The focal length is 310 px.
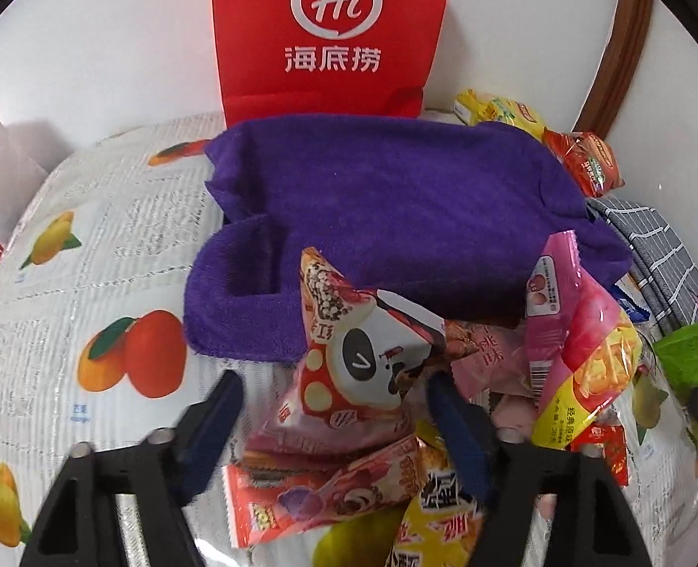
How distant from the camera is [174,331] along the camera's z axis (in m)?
0.149

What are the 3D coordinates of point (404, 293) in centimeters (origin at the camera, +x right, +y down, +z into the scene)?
(2.6, 0.5, 14.2)

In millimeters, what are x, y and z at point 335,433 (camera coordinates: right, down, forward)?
(-5, 54, 100)

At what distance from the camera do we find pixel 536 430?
0.348 feet

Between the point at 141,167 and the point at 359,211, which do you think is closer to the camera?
the point at 359,211

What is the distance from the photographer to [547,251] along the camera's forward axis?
0.126m

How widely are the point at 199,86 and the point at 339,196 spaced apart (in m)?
0.287

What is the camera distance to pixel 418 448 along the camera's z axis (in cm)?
9.6

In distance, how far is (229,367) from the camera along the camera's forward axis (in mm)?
143

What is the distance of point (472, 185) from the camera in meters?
0.265

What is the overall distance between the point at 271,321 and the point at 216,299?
2.7 centimetres

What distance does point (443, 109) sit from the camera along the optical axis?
1.390 ft

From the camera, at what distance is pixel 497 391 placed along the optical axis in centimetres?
13.4

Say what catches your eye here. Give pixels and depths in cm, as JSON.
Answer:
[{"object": "panda packet", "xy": [356, 373], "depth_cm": 9.2}]

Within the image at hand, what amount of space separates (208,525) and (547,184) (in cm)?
39.5

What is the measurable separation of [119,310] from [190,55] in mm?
337

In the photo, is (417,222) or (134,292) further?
(417,222)

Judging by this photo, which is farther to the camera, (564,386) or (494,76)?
(494,76)
